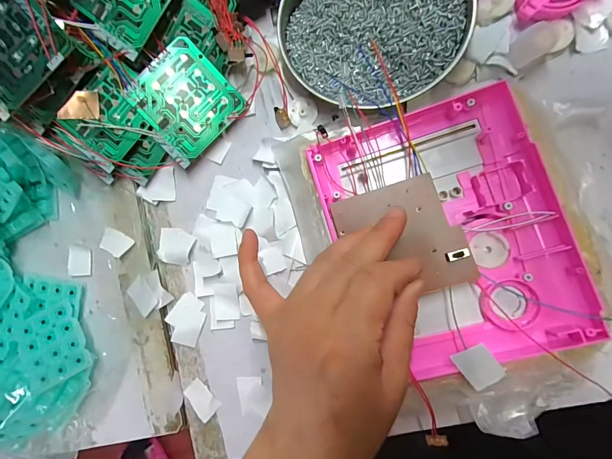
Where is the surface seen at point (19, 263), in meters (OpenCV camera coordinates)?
(-0.256, 0.030, 0.297)

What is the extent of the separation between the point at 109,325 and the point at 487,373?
0.911 feet

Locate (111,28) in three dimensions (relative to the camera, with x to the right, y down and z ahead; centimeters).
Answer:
(-13.9, -14.3, 24.3)

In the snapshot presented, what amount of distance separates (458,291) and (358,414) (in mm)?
114

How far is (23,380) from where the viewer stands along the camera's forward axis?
0.270 metres

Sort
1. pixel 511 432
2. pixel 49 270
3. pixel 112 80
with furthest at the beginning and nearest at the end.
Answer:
pixel 49 270 > pixel 112 80 > pixel 511 432

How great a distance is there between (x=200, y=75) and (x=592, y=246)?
286 mm

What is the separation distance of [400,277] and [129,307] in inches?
8.67

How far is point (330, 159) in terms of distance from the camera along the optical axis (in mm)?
253

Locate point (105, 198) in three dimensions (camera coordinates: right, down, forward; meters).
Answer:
(-0.174, -0.027, 0.294)

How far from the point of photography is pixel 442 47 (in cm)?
26.3

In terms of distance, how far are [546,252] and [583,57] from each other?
0.494 feet

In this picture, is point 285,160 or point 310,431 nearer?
point 310,431

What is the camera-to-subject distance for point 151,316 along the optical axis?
0.283 metres

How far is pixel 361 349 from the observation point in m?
0.168

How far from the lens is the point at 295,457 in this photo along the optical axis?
7.17 inches

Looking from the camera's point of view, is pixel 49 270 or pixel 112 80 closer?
pixel 112 80

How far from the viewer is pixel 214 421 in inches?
11.01

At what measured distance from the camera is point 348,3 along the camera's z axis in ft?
0.912

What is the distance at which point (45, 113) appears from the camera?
0.840 feet

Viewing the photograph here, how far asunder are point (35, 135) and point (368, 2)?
10.67 inches

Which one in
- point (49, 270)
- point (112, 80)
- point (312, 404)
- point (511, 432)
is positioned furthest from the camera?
point (49, 270)

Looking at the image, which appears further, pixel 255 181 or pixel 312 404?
pixel 255 181
